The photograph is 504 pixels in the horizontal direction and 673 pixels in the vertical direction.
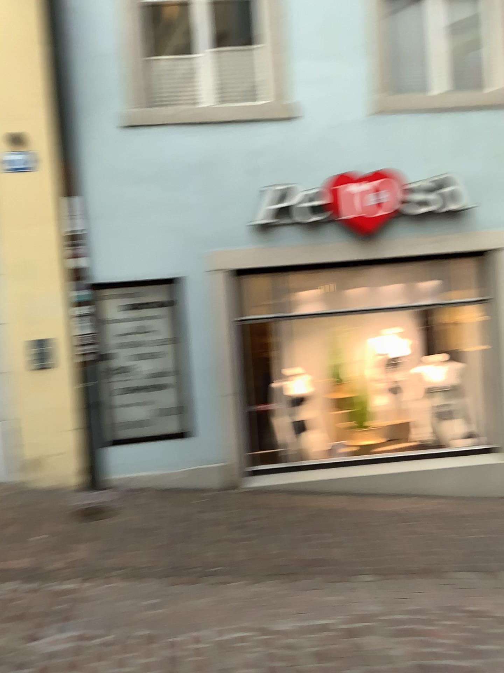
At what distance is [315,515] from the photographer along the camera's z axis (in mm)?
4137

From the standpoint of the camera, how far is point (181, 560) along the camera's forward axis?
132 inches

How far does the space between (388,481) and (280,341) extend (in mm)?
1508

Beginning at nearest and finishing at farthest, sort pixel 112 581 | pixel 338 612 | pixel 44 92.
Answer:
1. pixel 338 612
2. pixel 112 581
3. pixel 44 92

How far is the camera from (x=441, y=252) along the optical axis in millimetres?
4691

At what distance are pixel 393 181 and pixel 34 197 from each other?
2.90 meters

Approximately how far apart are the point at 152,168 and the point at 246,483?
2731mm

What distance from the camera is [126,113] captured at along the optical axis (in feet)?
15.0

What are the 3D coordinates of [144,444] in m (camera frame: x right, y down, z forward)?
(-0.89, 0.96, 4.66)

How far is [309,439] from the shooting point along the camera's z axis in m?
4.91

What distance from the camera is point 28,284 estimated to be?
4453 millimetres

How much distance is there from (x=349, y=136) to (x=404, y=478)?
2931 mm

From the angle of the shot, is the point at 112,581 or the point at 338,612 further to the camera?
the point at 112,581

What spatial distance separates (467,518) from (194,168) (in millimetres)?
3482

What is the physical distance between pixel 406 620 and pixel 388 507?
1599mm

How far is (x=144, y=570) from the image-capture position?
320cm

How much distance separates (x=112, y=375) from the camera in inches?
182

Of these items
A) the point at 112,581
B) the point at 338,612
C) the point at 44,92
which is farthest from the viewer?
the point at 44,92

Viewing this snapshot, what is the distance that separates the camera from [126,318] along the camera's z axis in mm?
4629

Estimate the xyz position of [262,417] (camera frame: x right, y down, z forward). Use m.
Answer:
(0.10, 0.75, 4.76)

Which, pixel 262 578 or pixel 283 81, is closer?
pixel 262 578

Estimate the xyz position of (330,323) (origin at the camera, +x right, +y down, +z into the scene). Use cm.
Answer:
(70, -5, 492)

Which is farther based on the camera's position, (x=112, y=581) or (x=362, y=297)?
(x=362, y=297)
